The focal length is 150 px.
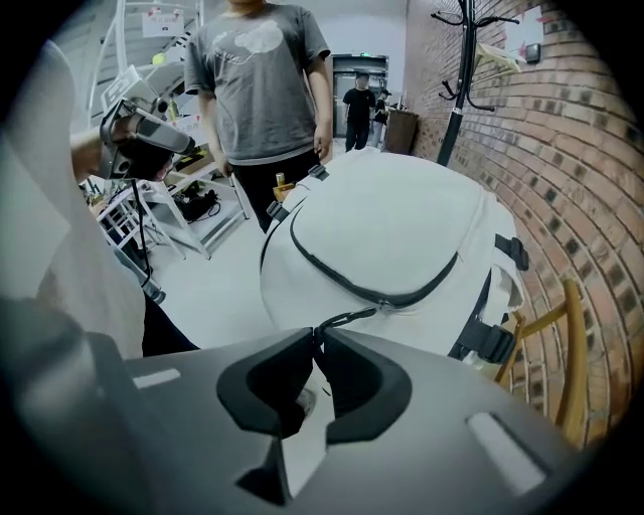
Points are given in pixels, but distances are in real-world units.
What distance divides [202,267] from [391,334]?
139.5cm

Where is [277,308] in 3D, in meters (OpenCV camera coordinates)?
(-0.071, 0.087, 0.233)

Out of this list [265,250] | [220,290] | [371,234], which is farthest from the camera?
[220,290]

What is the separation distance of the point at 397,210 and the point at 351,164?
0.173 m

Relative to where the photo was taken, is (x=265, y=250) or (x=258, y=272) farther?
(x=258, y=272)

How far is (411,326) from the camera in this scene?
0.374 feet

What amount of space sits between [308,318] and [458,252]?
0.181 meters

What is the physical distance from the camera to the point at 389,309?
12.9 centimetres

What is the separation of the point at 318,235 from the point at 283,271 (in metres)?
0.084

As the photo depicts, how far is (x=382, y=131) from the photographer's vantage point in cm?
281.1

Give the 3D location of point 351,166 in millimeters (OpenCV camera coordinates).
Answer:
(60, -174, 272)

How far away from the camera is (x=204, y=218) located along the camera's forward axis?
1.193 metres

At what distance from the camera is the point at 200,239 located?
1042 mm

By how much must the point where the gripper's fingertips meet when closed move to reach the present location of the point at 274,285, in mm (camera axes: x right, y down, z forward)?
(-72, -1, 139)

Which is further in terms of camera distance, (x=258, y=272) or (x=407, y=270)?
(x=258, y=272)

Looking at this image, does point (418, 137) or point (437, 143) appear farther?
point (418, 137)

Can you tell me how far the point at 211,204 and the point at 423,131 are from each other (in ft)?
8.784

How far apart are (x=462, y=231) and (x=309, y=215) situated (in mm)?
199

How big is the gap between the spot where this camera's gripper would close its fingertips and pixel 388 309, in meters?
0.073

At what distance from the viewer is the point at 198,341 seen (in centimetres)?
70.7

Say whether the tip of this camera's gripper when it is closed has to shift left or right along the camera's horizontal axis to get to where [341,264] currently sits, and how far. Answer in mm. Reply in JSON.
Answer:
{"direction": "right", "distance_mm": 28}

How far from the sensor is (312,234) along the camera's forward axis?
201mm

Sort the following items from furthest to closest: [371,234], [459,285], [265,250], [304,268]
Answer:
[265,250] > [304,268] > [371,234] > [459,285]

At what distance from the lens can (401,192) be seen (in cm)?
18.4

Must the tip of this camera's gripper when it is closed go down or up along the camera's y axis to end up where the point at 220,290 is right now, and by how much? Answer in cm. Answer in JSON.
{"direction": "down", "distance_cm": 19.8}

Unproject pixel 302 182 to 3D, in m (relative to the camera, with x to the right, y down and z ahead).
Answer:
(-0.041, -0.155, 0.309)

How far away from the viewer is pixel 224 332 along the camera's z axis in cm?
76.1
